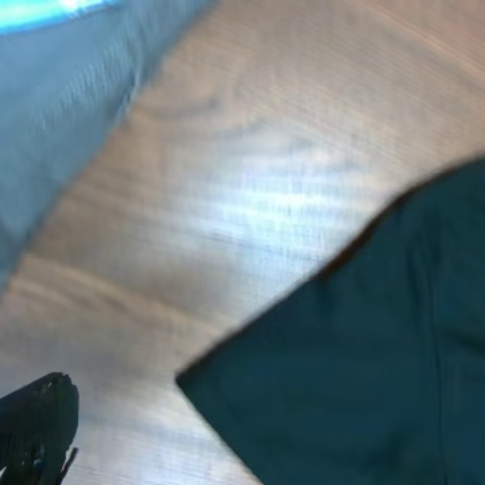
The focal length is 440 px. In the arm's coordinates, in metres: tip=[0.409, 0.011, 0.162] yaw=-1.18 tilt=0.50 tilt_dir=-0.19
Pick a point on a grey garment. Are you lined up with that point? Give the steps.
Grey garment: pixel (45, 82)
Where the gripper would land: (202, 288)
Error right in the image ≈ -0.071 m
Error up in the image ≈ 0.097 m
Image right, in the arm's axes = (cos(yaw), sin(yaw)) = (cos(-1.18), sin(-1.18)) = (0.381, -0.925)
Image up, in the arm's axes = (-sin(yaw), cos(yaw)) = (0.925, 0.381)
Move = error right × image right + error up × image up = -0.071 × (0.381, -0.925) + 0.097 × (0.925, 0.381) = (0.063, 0.103) m
New position = tip + move = (0.409, 0.011) + (0.063, 0.103) = (0.472, 0.114) m
Length of the move = √(0.063² + 0.103²) = 0.121 m
Lined up (within 0.02 m)? 0.121 ≥ 0.02, so no
